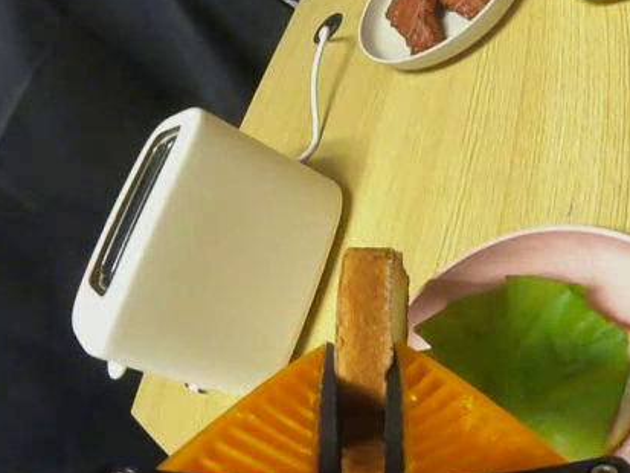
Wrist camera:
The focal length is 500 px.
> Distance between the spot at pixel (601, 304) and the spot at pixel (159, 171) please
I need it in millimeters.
291
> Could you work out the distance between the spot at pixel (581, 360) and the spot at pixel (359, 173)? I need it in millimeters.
286
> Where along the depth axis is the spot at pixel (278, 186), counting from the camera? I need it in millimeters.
377
